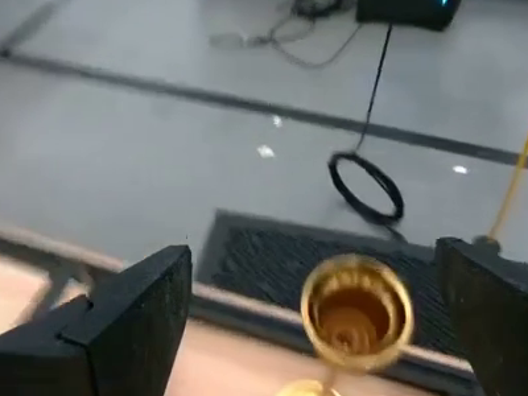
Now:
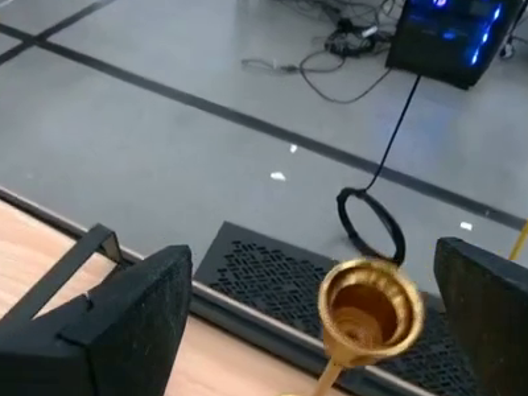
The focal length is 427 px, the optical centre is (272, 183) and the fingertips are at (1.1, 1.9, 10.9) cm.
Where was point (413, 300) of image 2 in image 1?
[403, 298]
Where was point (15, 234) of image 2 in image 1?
out of view
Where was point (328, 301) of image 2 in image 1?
[310, 312]
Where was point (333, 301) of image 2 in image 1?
[317, 310]
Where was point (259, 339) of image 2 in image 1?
[265, 332]
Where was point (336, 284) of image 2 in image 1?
[319, 292]
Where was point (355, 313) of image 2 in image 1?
[346, 311]
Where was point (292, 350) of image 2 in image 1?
[300, 338]
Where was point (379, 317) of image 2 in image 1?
[370, 314]
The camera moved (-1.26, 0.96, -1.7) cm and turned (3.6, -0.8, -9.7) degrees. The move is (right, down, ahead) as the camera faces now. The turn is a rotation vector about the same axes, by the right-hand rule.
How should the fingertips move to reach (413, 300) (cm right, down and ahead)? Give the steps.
In image 1: (403, 298)
Lens distortion: small
Without the rotation = (403, 298) rotated by (-3.6, 0.8, 9.7) degrees = (388, 349)
Shift in y = 349 - 300 = 49 px
Pixels from centre = 349 - 183 = 166 px
Depth = (focal length * move down - pixels from centre * move ahead) / shift = (427 * 0.96 - 166 * (-1.7)) / 49 = (409.92 - (-282.2)) / 49 = 692.12 / 49 = 14.1 cm
Right of the camera = (x - centre x) * depth / focal length = (413 - 272) * 14.1 / 427 = 4.7 cm
Down from the camera = (y - centre y) * depth / focal length = (300 - 183) * 14.1 / 427 = 3.9 cm
From the fingertips = (right, down, depth) - fingertips = (4.7, 3.9, 14.1) - (1.1, 1.9, 10.9) = (3.6, 2.0, 3.2) cm
Would the fingertips close on that exact spot? no
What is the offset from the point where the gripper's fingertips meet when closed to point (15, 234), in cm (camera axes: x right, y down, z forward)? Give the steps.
In image 1: out of view, so can't triangulate
Estimated depth ≈ 24.7 cm
Right of the camera = (x - centre x) * depth / focal length = (15 - 272) * 24.7 / 427 = -14.9 cm
Down from the camera = (y - centre y) * depth / focal length = (234 - 183) * 24.7 / 427 = 3.0 cm
From the fingertips = (right, down, depth) - fingertips = (-14.9, 3.0, 24.7) - (1.1, 1.9, 10.9) = (-16.0, 1.1, 13.8) cm
Would the fingertips close on that exact spot? no
